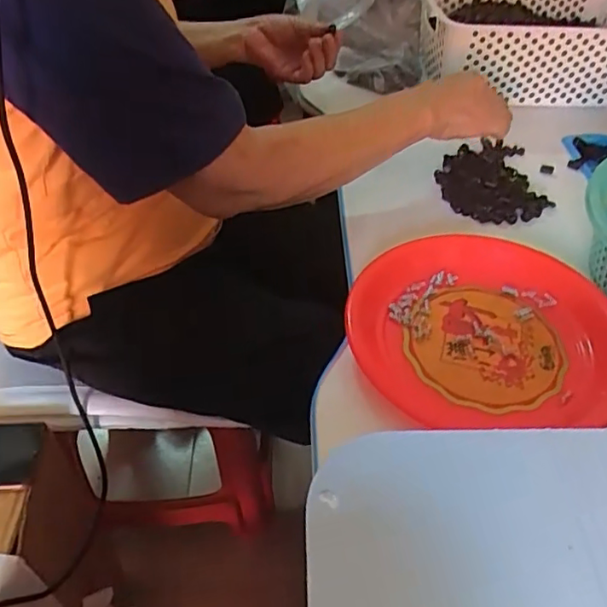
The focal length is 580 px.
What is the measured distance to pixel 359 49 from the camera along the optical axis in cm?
80.3

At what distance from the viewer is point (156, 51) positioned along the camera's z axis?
0.44 meters

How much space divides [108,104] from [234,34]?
269 millimetres

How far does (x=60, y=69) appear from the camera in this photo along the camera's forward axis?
0.48 m

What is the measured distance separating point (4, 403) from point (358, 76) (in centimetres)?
59.3

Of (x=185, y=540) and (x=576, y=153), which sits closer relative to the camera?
(x=576, y=153)

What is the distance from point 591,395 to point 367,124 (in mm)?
303

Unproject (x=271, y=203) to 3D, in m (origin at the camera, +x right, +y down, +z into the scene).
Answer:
(-0.029, -0.090, 0.528)

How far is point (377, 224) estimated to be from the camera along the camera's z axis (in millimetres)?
617

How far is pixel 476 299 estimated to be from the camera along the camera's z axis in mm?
524

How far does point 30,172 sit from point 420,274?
369 mm

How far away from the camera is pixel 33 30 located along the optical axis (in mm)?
443

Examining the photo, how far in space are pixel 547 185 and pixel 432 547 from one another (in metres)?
0.47

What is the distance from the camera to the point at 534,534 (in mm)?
315

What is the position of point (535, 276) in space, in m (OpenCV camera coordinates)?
(0.212, -0.024, 0.525)

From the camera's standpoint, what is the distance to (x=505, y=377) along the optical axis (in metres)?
0.46

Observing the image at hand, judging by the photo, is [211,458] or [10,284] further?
[211,458]

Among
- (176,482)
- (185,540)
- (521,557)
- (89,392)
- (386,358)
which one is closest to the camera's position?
(521,557)

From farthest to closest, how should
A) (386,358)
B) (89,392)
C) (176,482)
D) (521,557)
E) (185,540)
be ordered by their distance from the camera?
(176,482) → (185,540) → (89,392) → (386,358) → (521,557)

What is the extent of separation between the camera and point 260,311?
62.4 centimetres

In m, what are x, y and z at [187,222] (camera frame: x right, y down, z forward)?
(-0.124, -0.086, 0.629)

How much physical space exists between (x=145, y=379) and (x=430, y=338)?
31.6 cm
